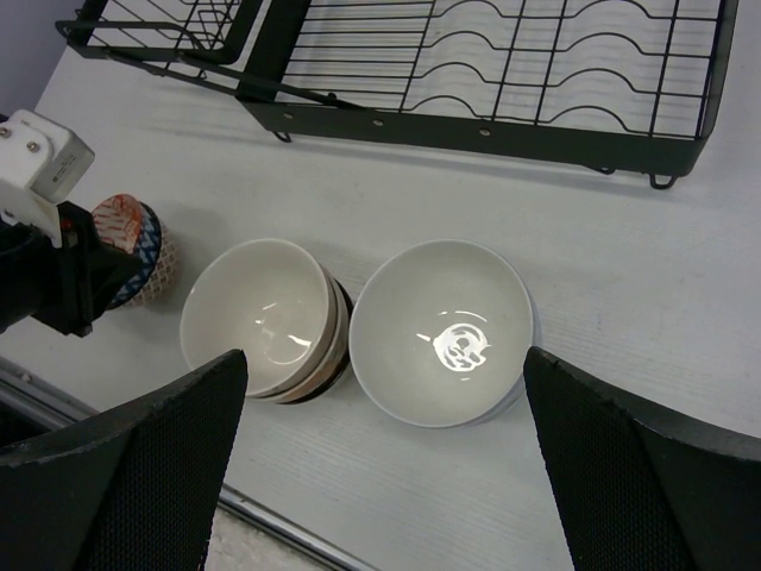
Prompt: Compute the distance from the fingertips to the rack seen at (607,86). Answer in mm. Digits only.
Response: 370

